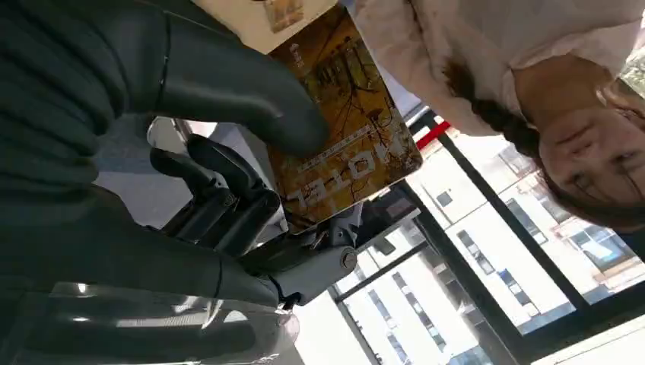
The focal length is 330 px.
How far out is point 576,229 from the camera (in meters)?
2.731

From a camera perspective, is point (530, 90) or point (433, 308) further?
point (433, 308)

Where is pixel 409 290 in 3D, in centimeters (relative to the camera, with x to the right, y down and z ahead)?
(85.7, 104.6, 326.4)

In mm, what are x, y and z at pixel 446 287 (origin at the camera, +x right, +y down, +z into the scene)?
(1166, 971, 3114)

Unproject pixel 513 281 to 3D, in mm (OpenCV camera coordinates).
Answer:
(1663, 845, 2851)

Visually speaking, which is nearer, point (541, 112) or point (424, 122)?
point (541, 112)

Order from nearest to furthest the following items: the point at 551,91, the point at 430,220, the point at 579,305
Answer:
the point at 551,91 → the point at 579,305 → the point at 430,220

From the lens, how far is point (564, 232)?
2774mm

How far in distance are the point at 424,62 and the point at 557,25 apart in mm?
266

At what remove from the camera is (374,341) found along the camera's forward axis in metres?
3.375

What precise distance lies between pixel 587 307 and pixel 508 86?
100.86 inches

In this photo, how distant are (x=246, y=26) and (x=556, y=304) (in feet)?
10.409

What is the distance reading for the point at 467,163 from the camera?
3.109 m

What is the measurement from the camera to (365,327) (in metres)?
3.422

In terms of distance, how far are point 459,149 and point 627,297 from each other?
5.413ft

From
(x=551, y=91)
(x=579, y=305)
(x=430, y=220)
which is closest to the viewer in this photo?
(x=551, y=91)

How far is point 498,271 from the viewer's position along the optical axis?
2943 millimetres

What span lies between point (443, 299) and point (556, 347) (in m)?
0.907

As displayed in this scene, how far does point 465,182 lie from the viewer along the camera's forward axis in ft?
10.416

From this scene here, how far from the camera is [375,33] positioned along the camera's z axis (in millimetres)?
786

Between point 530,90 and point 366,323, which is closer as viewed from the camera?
point 530,90

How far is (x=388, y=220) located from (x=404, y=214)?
0.051m

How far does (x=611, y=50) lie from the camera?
0.578 m
